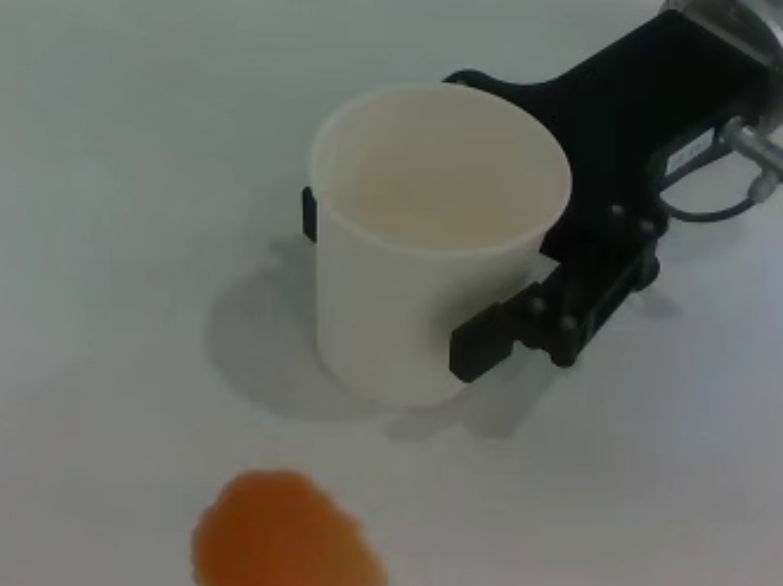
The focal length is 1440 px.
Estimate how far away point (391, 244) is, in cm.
39.3
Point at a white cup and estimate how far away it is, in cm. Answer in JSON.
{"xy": [438, 183], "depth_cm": 44.5}
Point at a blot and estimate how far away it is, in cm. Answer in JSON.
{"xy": [280, 558], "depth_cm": 38.9}
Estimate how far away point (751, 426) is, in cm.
45.7
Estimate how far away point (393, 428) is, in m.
0.43
